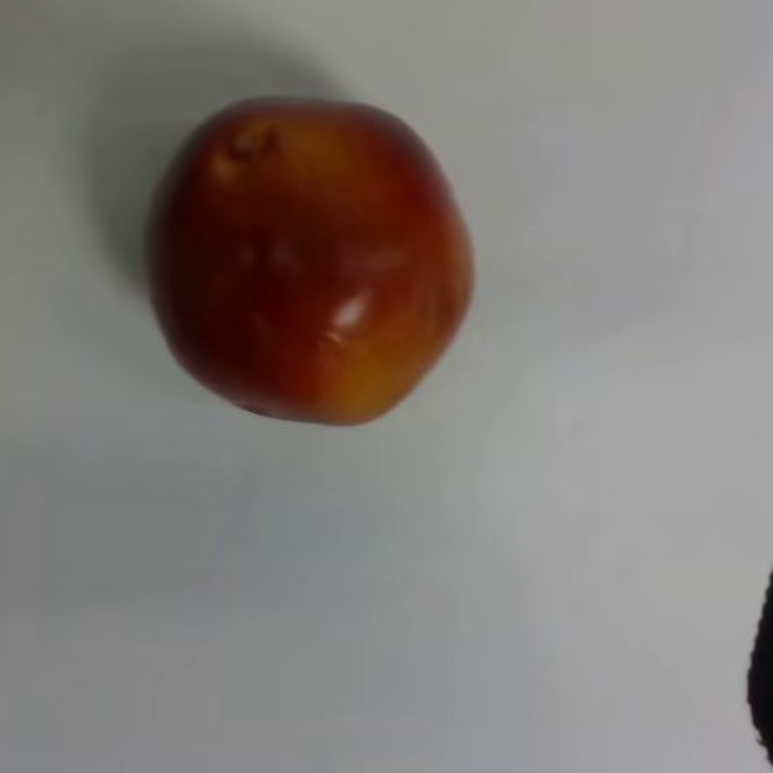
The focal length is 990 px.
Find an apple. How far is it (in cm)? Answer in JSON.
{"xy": [309, 249], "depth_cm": 19.3}
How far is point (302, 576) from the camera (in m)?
0.282
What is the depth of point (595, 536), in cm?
29.0
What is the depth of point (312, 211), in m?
0.194
